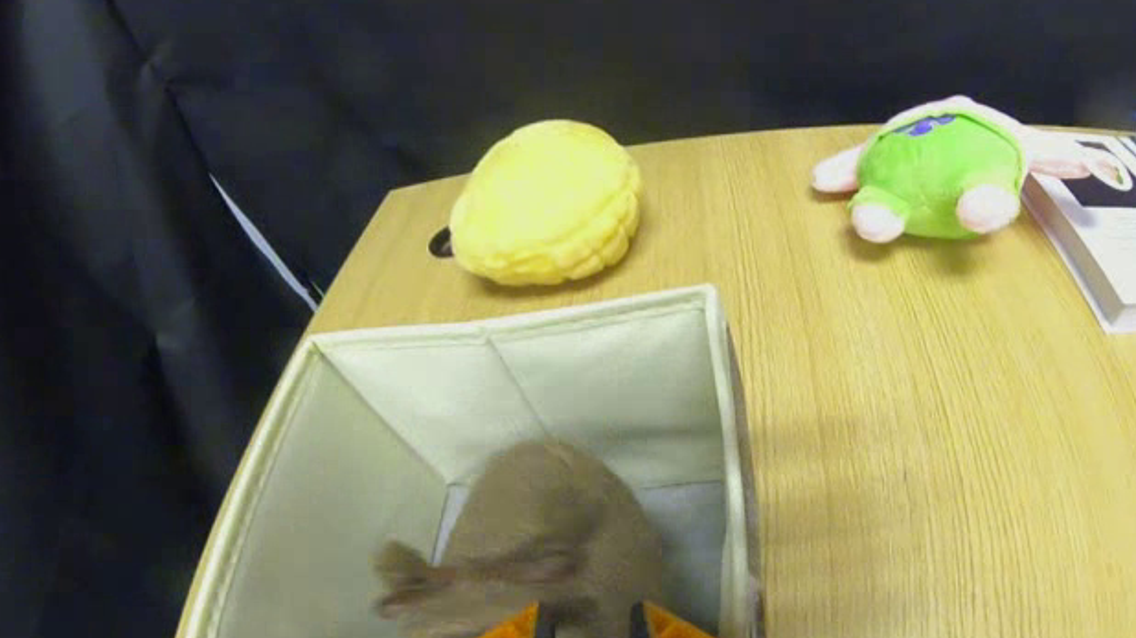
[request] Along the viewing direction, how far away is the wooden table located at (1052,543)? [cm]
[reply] 25.0
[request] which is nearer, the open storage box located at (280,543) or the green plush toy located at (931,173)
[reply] open storage box
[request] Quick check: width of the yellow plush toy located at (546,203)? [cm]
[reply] 14.1
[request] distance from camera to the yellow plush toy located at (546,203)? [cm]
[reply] 42.3
